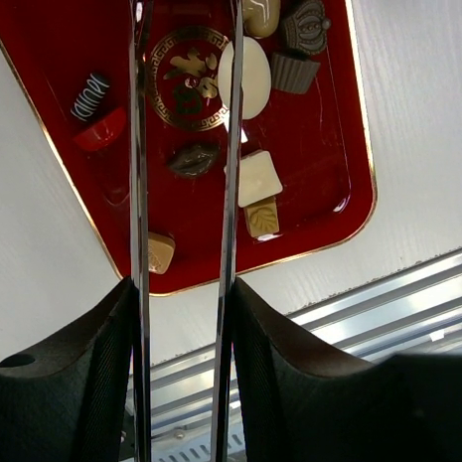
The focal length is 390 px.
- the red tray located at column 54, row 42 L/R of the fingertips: left
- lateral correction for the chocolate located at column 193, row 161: right by 0.6 cm
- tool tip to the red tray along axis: 13.1 cm
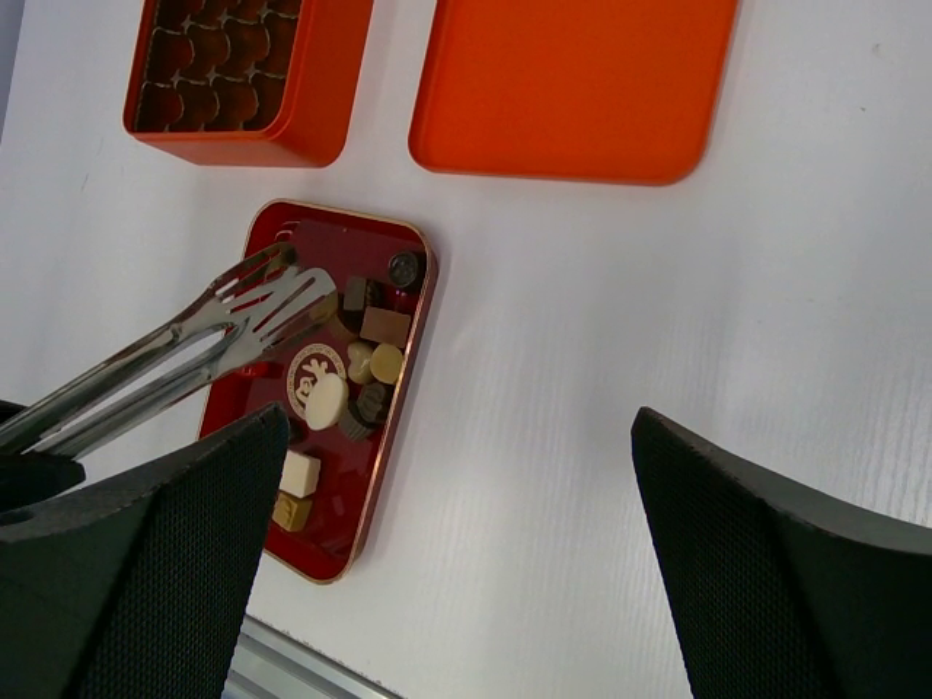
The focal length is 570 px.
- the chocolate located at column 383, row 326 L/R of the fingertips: left
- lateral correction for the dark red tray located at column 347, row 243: left by 8.3 cm
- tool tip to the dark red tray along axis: 23.0 cm
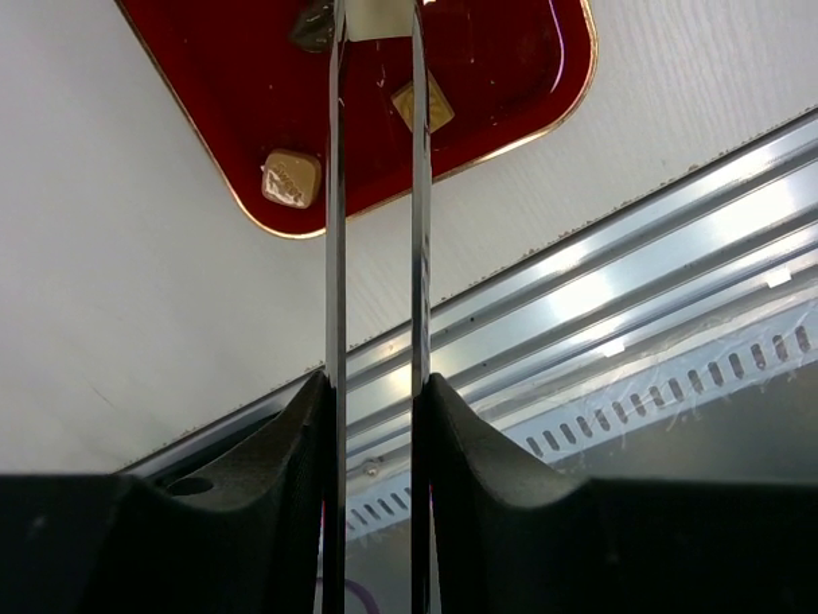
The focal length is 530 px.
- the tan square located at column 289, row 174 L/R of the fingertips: left
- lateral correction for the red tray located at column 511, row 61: right by 5.8 cm
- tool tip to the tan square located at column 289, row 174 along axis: 13.1 cm
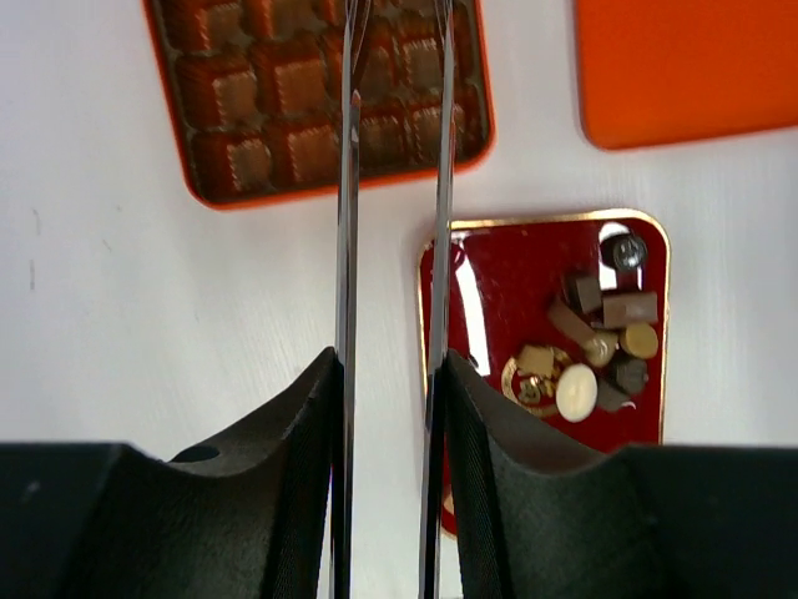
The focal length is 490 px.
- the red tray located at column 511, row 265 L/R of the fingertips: right
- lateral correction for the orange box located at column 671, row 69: right by 17.9 cm
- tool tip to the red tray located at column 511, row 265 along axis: 15.5 cm
